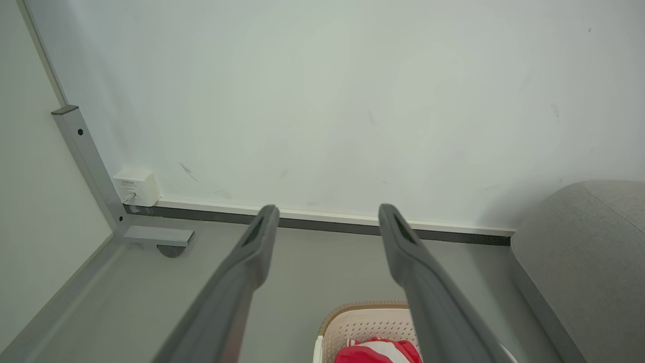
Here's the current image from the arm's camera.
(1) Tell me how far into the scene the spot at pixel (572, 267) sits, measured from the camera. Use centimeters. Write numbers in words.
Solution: Forty-six centimetres
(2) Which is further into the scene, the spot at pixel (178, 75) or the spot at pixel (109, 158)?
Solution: The spot at pixel (109, 158)
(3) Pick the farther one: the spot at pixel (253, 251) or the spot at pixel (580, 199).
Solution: The spot at pixel (580, 199)
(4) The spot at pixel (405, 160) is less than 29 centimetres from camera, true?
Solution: No
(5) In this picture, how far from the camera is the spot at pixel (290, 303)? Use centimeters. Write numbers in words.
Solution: Fifty-eight centimetres
